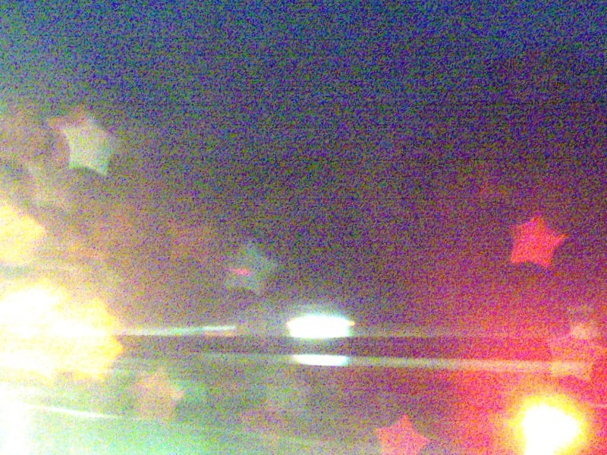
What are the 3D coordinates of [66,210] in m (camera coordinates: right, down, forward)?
(-15.16, -0.99, 48.86)

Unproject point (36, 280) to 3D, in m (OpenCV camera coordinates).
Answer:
(-9.83, 1.91, 27.84)

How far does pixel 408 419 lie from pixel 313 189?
28949 mm

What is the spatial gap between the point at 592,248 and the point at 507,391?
27.2 meters

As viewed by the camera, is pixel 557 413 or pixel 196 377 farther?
pixel 196 377

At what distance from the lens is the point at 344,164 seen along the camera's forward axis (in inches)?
1288

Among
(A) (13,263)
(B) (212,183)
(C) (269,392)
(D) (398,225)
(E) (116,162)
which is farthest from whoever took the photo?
(E) (116,162)

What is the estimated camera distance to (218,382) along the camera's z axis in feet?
34.9

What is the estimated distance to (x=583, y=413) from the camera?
378cm

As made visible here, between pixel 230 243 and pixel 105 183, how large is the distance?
14.9 meters

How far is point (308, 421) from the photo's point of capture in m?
9.68

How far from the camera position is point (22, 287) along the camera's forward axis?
28563 millimetres

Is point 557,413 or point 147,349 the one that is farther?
point 147,349

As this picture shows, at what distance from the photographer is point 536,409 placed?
13.0ft

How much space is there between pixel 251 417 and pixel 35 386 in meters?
5.73

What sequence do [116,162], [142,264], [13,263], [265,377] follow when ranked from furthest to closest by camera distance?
1. [116,162]
2. [142,264]
3. [13,263]
4. [265,377]

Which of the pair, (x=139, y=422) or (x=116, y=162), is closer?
(x=139, y=422)

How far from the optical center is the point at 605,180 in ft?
99.5

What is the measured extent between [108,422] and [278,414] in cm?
260

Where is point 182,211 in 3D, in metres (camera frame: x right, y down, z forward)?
(-6.76, -0.85, 42.47)

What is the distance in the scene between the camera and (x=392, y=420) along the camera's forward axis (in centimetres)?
940

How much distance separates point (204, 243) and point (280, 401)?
31.3 m

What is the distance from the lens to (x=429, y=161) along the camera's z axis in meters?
34.3
